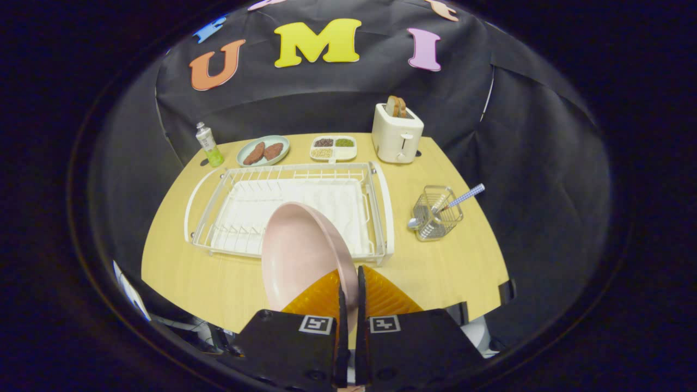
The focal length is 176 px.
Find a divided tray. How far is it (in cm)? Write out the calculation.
Location: (333, 147)
Endpoints: (309, 150), (358, 148)
Size in the image = sqrt((358 - 309)^2 + (150 - 148)^2) = 49 px
True size: about 17.2 cm
Distance from the camera = focal length * true size / size in the image = 176 * 17.2 / 49 = 61.8 cm
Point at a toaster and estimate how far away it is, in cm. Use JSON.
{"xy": [396, 133], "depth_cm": 46.0}
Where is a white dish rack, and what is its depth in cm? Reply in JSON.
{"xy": [249, 206], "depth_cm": 40.2}
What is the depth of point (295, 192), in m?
0.441
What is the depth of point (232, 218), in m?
0.374
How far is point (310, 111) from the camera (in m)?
0.641
